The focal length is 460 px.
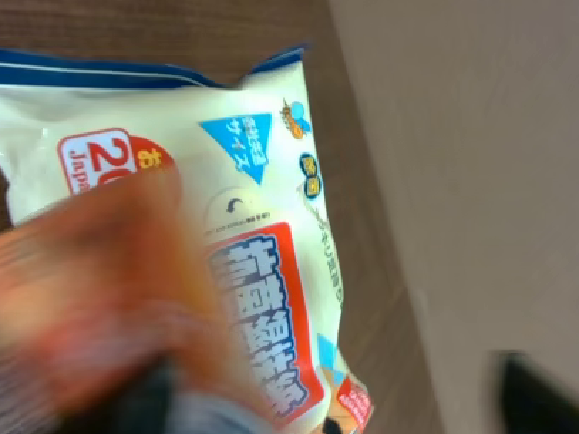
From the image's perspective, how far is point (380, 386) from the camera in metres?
0.35

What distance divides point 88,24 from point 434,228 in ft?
0.98

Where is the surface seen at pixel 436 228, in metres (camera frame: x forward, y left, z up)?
(0.389, -0.127, -0.010)

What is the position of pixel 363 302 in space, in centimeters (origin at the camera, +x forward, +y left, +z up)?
(34.5, -5.6, -6.4)

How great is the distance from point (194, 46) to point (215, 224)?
0.373 feet

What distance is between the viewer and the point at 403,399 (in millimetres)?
381

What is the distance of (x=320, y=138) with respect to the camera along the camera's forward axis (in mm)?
328

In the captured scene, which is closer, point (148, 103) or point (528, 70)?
point (148, 103)

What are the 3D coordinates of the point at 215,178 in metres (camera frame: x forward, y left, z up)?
(0.170, 0.026, 0.014)

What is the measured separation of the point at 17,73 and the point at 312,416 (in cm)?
16.4

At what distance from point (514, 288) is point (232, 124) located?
0.30 m

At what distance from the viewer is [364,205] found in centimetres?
37.2

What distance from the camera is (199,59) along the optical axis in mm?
237

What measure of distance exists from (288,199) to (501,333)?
0.30 metres

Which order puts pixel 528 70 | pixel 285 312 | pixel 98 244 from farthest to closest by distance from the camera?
pixel 528 70
pixel 285 312
pixel 98 244

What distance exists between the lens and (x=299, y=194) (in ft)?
0.64

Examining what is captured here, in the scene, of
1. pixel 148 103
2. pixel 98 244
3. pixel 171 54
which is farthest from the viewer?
pixel 171 54

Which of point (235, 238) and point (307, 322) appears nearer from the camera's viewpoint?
point (235, 238)

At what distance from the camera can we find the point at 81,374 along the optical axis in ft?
0.44

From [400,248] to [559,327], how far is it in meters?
0.15

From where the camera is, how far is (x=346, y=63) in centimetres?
38.1

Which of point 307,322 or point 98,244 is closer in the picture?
point 98,244

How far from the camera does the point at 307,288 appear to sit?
19.5cm
